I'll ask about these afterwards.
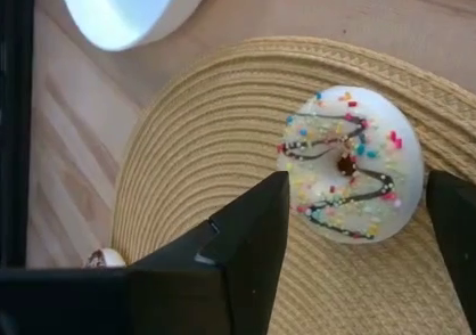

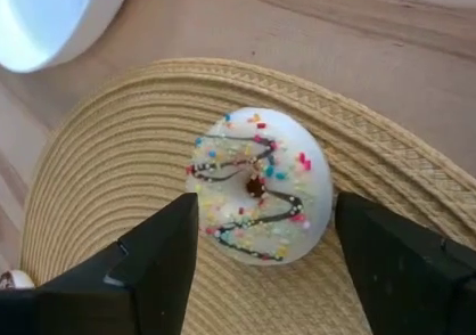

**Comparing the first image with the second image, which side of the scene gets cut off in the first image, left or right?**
right

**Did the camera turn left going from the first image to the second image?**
no

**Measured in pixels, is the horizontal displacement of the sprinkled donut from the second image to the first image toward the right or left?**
right

